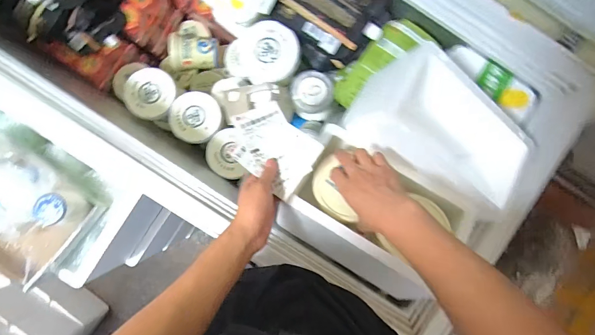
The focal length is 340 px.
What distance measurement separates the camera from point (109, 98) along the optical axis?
94.7cm

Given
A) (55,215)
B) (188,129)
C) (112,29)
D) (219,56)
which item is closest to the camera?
(55,215)

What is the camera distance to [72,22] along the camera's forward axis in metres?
0.850

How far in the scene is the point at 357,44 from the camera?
68.6 cm

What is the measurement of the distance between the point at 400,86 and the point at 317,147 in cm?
21.3

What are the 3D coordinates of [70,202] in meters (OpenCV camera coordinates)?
(-0.369, 0.056, 0.552)

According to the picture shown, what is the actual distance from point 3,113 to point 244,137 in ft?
1.553

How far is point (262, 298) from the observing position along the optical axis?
0.453 meters

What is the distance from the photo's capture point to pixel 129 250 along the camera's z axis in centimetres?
77.7

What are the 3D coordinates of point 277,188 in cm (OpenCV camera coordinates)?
(-2.9, 3.1, 50.2)

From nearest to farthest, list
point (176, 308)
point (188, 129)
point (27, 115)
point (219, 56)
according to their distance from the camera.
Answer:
point (176, 308)
point (27, 115)
point (188, 129)
point (219, 56)

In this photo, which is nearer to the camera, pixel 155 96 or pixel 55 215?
pixel 55 215

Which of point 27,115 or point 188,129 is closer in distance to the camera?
point 27,115

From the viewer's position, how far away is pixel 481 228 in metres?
0.628

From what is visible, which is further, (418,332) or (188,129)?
(188,129)

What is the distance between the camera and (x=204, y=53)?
3.340ft

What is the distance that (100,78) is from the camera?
0.932 meters

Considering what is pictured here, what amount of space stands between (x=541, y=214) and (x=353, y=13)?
3.683ft

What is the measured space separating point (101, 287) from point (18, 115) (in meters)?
0.875

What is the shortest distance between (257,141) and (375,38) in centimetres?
32.9

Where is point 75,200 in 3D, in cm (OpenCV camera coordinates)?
(-36.5, 5.4, 56.1)

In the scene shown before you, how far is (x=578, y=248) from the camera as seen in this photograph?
4.181 feet

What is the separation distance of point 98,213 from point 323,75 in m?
0.518
